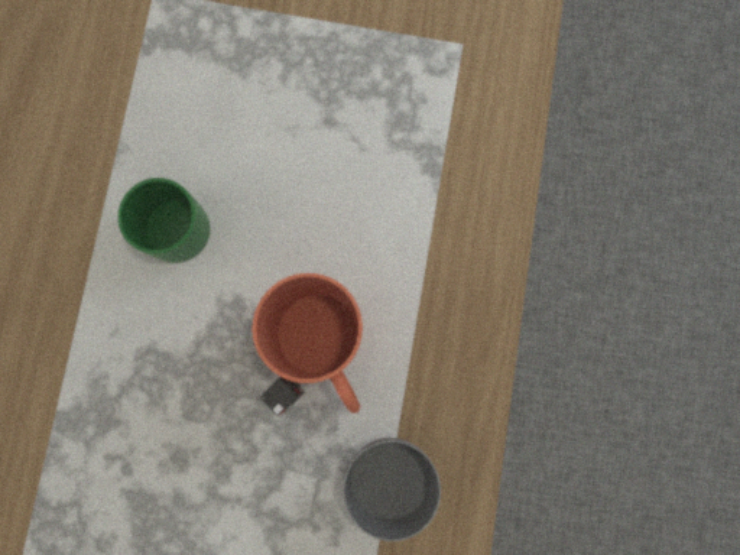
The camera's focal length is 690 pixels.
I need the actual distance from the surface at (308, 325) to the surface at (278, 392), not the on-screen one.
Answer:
roughly 4 inches
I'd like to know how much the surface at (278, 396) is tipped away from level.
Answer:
roughly 0 degrees
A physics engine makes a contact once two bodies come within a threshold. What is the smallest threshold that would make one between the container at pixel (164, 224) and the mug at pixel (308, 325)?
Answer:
roughly 4 inches
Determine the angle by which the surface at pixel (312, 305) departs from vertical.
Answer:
roughly 89 degrees
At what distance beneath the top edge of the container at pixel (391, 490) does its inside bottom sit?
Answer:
roughly 2 inches
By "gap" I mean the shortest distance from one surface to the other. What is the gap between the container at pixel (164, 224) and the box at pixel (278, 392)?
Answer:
roughly 6 inches
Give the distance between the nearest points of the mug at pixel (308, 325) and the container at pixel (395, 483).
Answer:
roughly 1 inch
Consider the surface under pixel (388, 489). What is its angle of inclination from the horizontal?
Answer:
roughly 0 degrees
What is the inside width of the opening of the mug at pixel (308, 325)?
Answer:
roughly 3 inches
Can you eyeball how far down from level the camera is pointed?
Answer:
roughly 82 degrees
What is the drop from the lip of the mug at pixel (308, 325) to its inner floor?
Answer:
roughly 4 inches
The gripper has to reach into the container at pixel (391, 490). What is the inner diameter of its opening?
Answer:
roughly 3 inches
